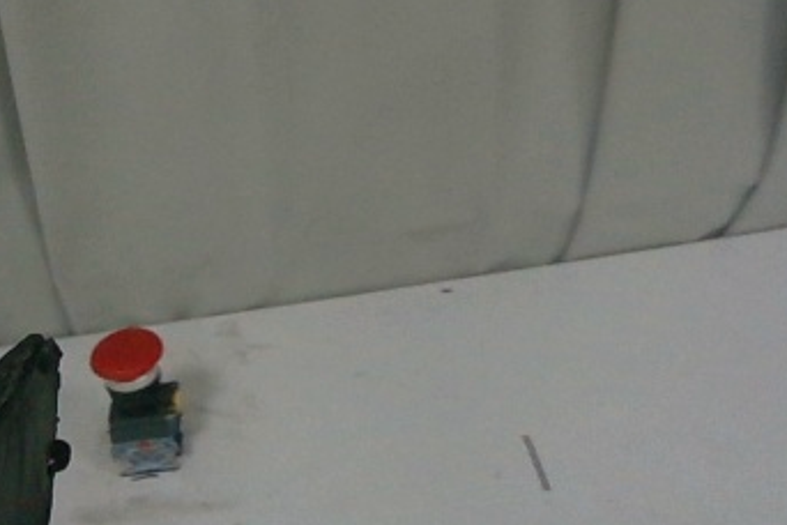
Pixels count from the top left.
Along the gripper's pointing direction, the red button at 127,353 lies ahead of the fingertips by 27.6 cm.
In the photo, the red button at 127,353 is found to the left of the gripper.
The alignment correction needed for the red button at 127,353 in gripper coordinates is 10.9 cm to the left and 26.5 cm down.
